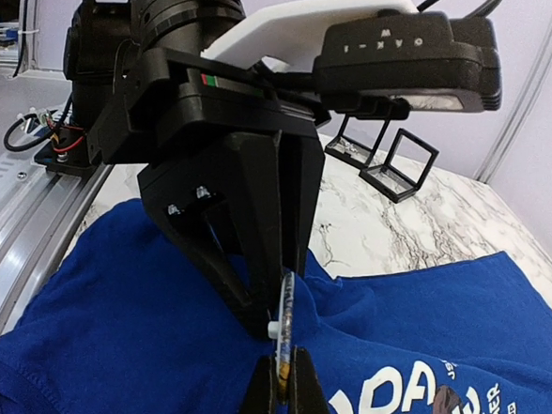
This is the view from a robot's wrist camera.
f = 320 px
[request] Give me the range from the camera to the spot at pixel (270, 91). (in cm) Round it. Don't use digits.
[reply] twelve centimetres
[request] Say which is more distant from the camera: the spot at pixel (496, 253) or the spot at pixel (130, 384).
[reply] the spot at pixel (496, 253)
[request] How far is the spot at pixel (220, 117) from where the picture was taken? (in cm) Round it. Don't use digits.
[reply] nine centimetres
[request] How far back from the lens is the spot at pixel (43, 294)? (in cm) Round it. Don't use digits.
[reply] sixteen centimetres
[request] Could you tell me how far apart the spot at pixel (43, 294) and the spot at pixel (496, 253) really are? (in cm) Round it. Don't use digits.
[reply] fifty-one centimetres
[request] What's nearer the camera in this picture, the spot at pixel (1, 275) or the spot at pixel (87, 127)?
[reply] the spot at pixel (1, 275)
